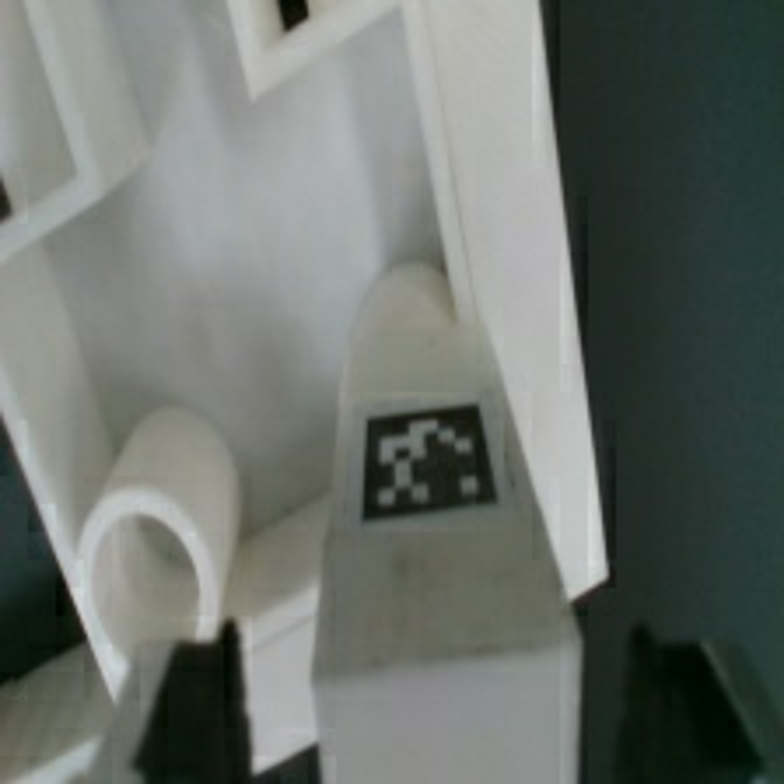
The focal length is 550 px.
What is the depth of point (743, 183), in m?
0.149
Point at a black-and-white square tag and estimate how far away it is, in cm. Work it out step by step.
Location: (414, 460)
Opposite edges: (365, 470), (489, 451)
Size in pixels = √((489 - 365)² + (470 - 451)²) = 125 px
Physical size ≈ 2.1 cm
Depth = focal length · physical size / size in pixels = 550 · 2.1 / 125 = 9.2 cm
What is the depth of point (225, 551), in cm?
14.6
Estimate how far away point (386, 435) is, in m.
0.099
